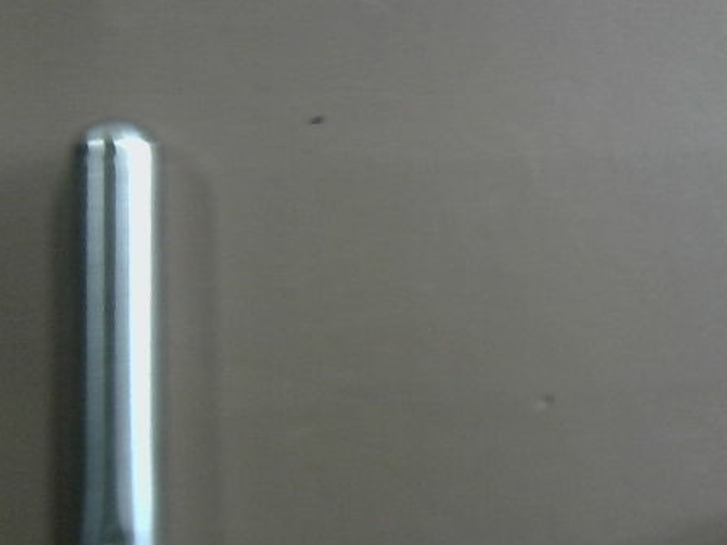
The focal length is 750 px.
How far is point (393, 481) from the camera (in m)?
0.236
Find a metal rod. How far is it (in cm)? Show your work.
Location: (118, 153)
Opposite edges: (86, 373), (156, 372)
Size in pixels = sqrt((156 - 86)^2 + (373 - 372)^2) = 70 px
Real size ≈ 2.0 cm
Depth = focal length * real size / size in pixels = 750 * 2.0 / 70 = 21.4 cm
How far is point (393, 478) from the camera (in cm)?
23.6
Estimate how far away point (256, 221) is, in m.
0.231
